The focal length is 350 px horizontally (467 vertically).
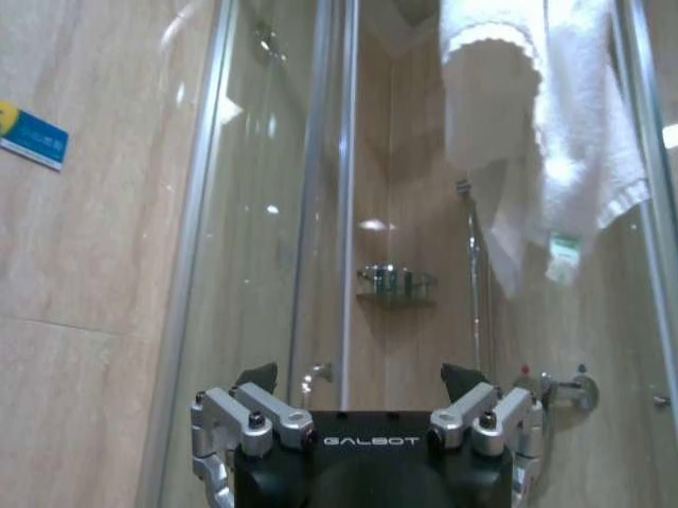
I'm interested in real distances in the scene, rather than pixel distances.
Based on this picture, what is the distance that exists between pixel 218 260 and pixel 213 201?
0.360 feet

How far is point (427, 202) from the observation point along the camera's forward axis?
135.3 cm

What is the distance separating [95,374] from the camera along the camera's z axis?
0.641 metres

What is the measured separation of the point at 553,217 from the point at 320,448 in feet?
1.183

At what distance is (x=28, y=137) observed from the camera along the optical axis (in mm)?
610

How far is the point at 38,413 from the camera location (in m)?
0.575

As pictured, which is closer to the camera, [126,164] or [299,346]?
[299,346]

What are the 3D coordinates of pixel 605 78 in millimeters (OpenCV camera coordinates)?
(281, -144, 365)

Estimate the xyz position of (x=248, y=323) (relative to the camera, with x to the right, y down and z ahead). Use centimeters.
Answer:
(-22.9, 11.8, 84.1)

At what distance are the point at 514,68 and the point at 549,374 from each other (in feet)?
2.855

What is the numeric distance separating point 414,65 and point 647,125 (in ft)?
3.398

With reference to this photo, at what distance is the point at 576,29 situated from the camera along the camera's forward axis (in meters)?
0.376

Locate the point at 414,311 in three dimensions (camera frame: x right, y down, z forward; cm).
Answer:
(27.6, 15.0, 131.2)

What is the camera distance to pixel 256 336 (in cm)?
84.3

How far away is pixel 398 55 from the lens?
1.592 m

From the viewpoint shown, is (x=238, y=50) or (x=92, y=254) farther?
(x=238, y=50)

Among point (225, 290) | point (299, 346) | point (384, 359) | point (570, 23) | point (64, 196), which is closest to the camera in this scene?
point (570, 23)

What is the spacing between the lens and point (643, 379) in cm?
85.1

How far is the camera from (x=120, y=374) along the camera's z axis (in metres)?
0.670

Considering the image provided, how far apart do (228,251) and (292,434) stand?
2.481 feet

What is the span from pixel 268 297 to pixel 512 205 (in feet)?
1.997

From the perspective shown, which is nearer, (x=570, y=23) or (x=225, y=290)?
(x=570, y=23)

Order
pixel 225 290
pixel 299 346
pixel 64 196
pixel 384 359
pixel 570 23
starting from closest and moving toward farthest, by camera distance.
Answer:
pixel 570 23
pixel 299 346
pixel 64 196
pixel 225 290
pixel 384 359
